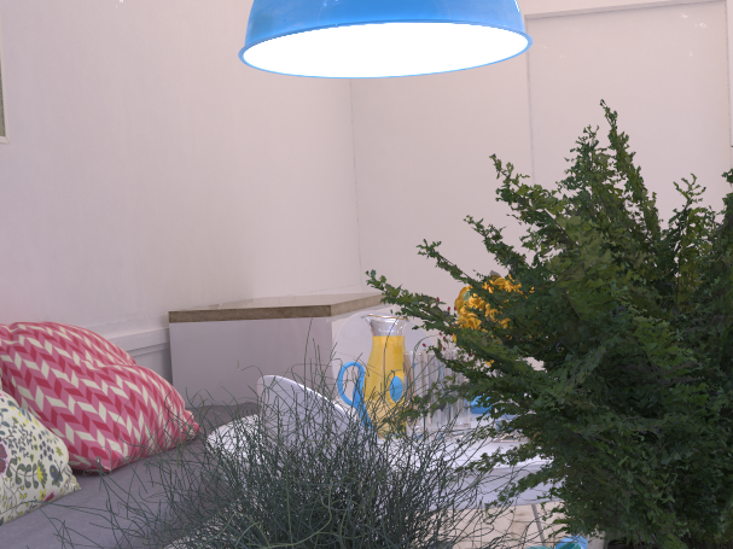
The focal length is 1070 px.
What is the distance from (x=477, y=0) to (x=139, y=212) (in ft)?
8.04

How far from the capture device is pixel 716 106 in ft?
21.7

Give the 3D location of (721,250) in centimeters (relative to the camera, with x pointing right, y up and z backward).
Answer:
(25, 2, -73)

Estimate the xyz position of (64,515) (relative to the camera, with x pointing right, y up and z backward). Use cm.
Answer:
(-66, -53, -236)

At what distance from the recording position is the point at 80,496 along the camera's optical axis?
2570 mm

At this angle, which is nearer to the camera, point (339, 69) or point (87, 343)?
point (339, 69)

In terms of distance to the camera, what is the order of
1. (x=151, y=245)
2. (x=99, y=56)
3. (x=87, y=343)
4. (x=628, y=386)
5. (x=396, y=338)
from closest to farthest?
(x=628, y=386) → (x=396, y=338) → (x=87, y=343) → (x=99, y=56) → (x=151, y=245)

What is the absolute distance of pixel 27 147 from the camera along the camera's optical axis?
3377mm

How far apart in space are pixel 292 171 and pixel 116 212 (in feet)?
6.64

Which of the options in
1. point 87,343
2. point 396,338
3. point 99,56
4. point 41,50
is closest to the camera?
point 396,338

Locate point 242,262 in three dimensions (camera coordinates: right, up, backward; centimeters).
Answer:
(-58, 6, -506)

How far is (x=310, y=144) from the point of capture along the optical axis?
20.3 ft

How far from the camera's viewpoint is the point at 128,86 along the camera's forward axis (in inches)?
159

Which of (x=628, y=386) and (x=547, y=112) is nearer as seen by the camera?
(x=628, y=386)

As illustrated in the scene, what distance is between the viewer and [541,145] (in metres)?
6.89

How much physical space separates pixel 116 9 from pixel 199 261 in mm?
1112

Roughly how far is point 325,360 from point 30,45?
1.49 metres

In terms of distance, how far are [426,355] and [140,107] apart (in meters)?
2.26

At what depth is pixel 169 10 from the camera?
4.43 m

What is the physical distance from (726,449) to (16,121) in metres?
2.98

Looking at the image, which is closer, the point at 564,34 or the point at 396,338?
the point at 396,338

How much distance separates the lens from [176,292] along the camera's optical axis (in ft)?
14.3

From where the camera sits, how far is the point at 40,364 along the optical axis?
2894 mm
